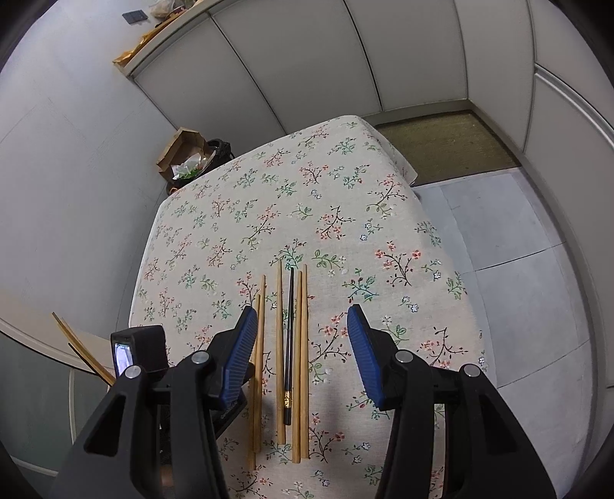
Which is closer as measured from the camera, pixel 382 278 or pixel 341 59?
pixel 382 278

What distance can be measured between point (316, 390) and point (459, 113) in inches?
44.37

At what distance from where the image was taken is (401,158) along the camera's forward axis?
0.533m

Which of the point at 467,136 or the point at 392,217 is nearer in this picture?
the point at 392,217

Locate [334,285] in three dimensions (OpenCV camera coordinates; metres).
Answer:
(0.038, 0.037, 0.280)

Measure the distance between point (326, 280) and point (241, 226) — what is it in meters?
0.191

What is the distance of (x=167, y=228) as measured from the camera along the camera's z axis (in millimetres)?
503

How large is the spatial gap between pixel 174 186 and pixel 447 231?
2.730ft

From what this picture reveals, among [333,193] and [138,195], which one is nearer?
[333,193]

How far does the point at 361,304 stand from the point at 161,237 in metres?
0.475

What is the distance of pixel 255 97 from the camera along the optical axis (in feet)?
2.387

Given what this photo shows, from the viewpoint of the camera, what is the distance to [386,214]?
29.3cm

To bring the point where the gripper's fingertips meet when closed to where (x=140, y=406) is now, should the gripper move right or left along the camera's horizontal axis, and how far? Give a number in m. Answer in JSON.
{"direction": "left", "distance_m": 0.051}

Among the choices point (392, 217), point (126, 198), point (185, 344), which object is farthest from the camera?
point (126, 198)

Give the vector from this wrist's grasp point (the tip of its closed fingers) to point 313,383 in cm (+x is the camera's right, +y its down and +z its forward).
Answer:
(1.1, 10.4, 10.2)

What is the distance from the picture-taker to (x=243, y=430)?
0.747 ft

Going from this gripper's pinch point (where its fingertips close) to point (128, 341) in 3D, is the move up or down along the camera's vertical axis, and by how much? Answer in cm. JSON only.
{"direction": "down", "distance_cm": 3.0}

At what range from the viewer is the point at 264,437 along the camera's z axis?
0.705 feet

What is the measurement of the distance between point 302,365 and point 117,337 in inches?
7.72

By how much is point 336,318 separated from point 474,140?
2.896ft

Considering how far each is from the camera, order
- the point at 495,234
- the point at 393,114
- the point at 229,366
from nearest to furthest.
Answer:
the point at 229,366
the point at 495,234
the point at 393,114

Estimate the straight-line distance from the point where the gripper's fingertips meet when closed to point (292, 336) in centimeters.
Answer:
15.1

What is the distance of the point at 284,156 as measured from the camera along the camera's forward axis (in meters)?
0.436

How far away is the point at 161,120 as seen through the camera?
725 millimetres

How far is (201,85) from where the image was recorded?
0.652 m

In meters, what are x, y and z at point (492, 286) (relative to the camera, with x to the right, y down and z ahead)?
(0.468, 0.079, 0.442)

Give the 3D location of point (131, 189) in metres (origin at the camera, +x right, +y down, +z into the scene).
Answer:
(-0.554, -0.210, 0.598)
